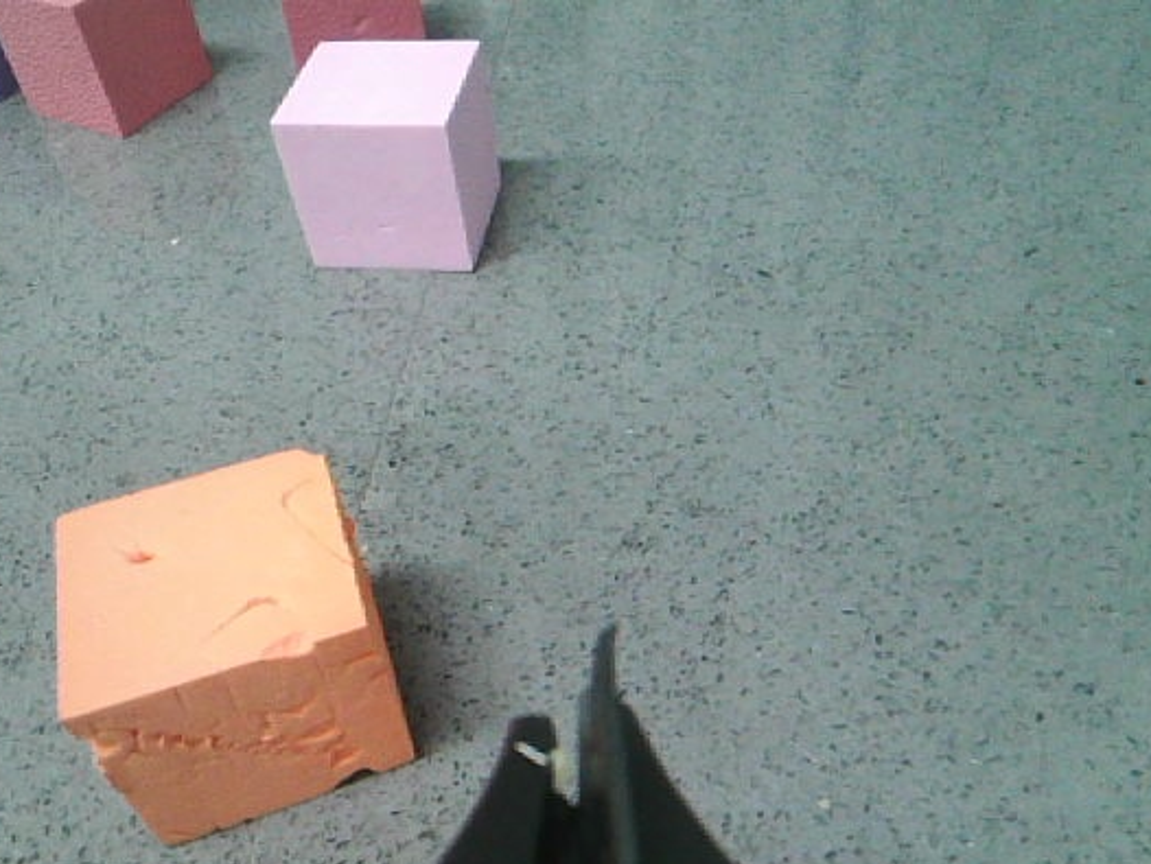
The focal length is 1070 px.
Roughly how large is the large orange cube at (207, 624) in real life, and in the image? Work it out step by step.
Actual size ≈ 8.2 cm
Opposite edges: (167, 484), (261, 812)
Size in the image = √((261 - 167)² + (812 - 484)²) = 341 px
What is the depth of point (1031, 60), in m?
0.477
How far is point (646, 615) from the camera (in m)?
0.295
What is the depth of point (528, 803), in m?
0.092
